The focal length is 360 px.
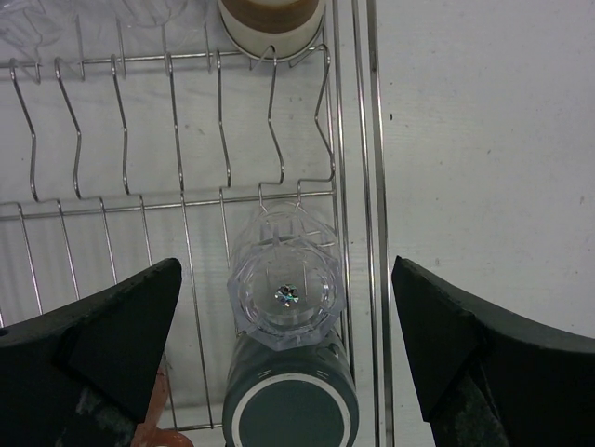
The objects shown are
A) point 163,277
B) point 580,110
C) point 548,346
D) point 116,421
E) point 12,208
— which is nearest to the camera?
point 548,346

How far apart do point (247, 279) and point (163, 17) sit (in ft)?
0.732

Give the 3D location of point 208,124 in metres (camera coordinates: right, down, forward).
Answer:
(-0.077, -0.083, 0.295)

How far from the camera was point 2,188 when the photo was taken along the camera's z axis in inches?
11.41

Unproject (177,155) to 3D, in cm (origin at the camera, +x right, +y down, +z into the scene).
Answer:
(-10.4, -5.8, 29.7)

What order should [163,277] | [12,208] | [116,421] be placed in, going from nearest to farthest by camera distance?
[116,421] < [163,277] < [12,208]

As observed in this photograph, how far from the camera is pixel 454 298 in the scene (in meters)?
0.103

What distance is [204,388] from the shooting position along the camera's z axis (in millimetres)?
326

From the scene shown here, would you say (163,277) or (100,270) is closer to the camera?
(163,277)

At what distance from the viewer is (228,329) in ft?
1.051

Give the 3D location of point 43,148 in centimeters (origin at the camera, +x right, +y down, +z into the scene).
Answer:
(-20.9, -6.3, 28.8)

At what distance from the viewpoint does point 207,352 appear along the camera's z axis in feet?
1.057

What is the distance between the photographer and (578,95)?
0.314 m

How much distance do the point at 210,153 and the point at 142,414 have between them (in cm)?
22.4

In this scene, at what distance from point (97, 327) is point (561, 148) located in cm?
37.6

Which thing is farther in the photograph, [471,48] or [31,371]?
[471,48]

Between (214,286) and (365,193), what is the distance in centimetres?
15.4

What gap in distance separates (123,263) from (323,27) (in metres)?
0.256

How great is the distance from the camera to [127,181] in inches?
11.68

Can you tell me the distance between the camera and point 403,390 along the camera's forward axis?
34.2 centimetres

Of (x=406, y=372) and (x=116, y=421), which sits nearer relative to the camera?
(x=116, y=421)

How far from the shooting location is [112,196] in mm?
297

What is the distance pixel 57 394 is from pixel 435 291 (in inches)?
3.91
